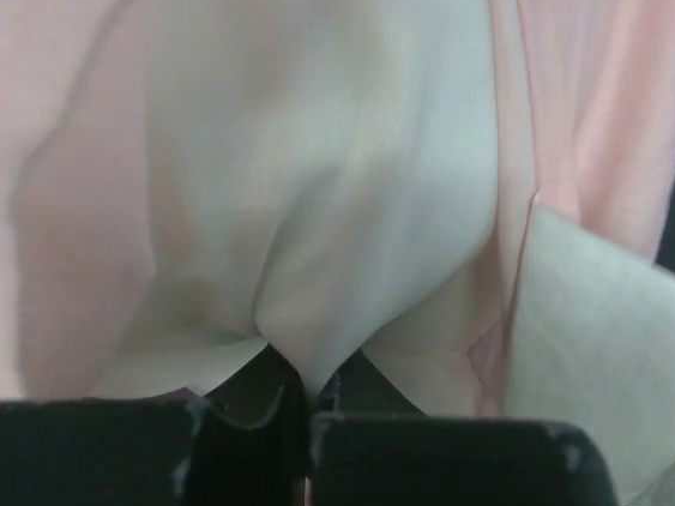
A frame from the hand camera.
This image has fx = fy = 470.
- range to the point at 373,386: 3 inches
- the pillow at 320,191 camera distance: 5 inches
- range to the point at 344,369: 4 inches
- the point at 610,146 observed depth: 6 inches
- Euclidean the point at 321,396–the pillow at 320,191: 2 inches
